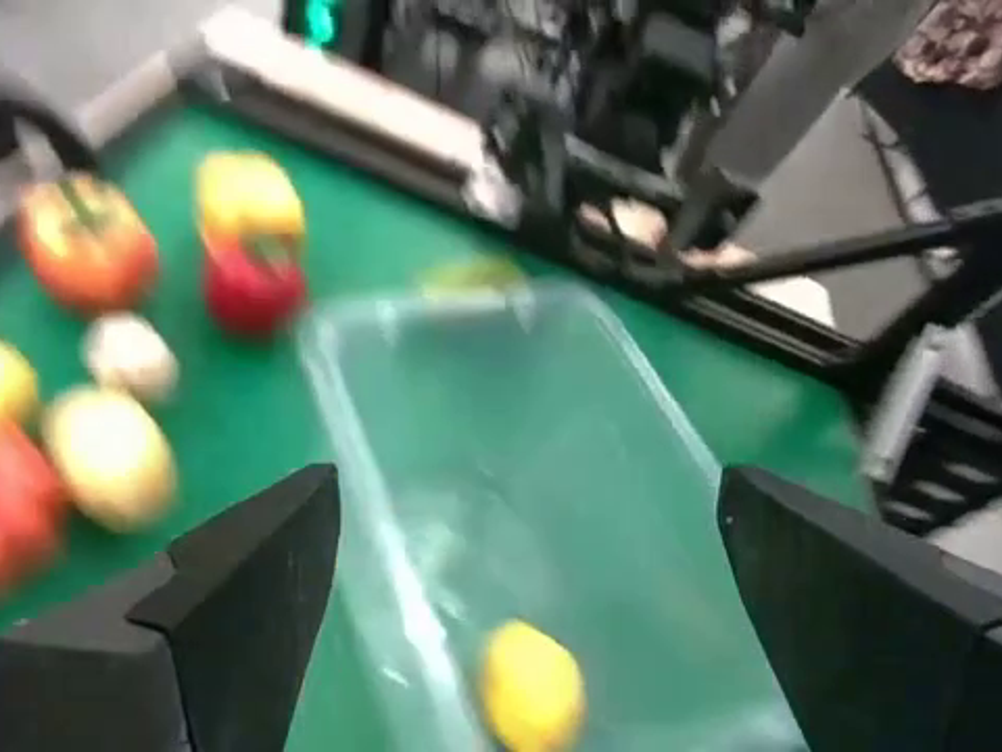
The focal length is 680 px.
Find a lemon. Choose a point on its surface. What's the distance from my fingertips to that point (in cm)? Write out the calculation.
Where the fingertips would meet: at (538, 500), depth ~ 11.0 cm
Lemon: at (535, 700), depth ~ 35.8 cm
Ahead = object depth - fingertip depth = 35.8 - 11.0 = 24.8 cm
Right of the fingertips ~ 2.1 cm
Down from the fingertips ~ 15.1 cm
Straight-line distance = sqrt(ahead**2 + right**2 + down**2) = sqrt(24.8**2 + 2.1**2 + 15.1**2) = 29.1 cm
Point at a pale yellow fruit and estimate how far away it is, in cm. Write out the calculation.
Position in the image: (107, 445)
Edges: (76, 389), (149, 523)
Apparent size = sqrt((149 - 76)**2 + (523 - 389)**2) = 153 px
Real size ~ 8.7 cm
Distance = focal length * real size / apparent size = 680 * 8.7 / 153 = 38.7 cm
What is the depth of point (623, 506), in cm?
40.1
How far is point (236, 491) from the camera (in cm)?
41.8
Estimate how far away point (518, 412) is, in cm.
45.6
